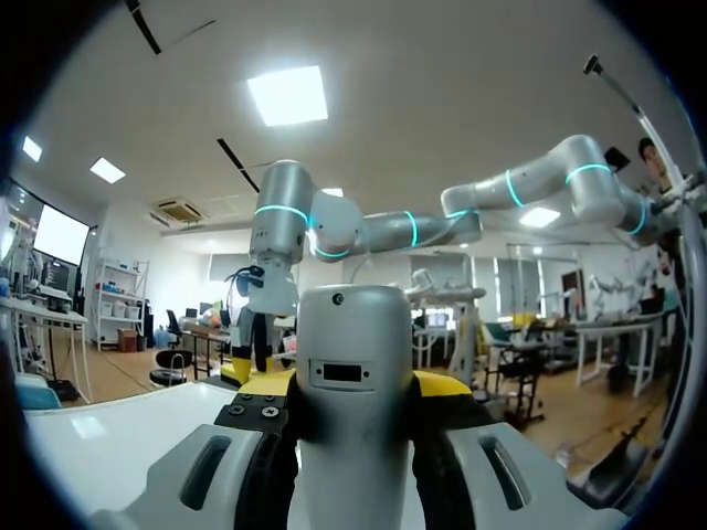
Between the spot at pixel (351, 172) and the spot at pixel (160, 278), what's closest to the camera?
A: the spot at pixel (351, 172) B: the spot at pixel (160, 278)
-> A
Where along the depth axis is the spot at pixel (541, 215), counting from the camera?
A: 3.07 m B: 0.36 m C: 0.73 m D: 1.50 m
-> A
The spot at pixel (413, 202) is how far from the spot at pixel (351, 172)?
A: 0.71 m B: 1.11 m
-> B
